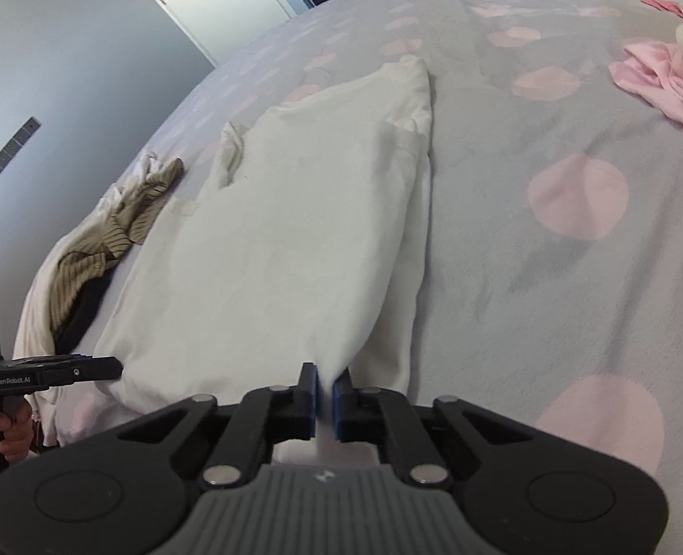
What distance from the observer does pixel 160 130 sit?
1112mm

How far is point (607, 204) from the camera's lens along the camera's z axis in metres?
0.16

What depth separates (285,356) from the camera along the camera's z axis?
0.16 metres

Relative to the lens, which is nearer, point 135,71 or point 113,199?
point 113,199

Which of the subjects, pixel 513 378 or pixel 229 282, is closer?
pixel 513 378

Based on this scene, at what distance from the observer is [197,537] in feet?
0.12

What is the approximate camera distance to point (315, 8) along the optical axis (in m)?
1.18

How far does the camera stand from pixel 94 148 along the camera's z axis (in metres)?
1.59

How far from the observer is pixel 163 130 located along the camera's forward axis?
1.05 meters

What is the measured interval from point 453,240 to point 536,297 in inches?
2.54

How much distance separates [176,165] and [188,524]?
0.59 meters

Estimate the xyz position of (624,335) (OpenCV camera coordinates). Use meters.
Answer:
(0.135, 0.026, 0.126)

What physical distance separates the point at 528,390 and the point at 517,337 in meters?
0.03

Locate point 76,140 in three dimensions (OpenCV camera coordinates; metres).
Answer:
(-1.501, -0.805, 1.486)

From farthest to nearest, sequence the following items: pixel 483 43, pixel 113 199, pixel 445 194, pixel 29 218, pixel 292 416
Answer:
pixel 29 218 → pixel 113 199 → pixel 483 43 → pixel 445 194 → pixel 292 416

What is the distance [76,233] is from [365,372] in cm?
62.4

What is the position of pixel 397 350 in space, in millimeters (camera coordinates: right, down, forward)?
(27, 36, 168)

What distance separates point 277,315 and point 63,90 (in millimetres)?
2282

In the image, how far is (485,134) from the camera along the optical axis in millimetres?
248

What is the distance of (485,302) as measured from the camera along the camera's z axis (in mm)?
176

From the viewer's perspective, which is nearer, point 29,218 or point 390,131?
point 390,131

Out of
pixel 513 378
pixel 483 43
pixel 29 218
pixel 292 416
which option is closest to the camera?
pixel 292 416

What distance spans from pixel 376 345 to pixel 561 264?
10.9 cm
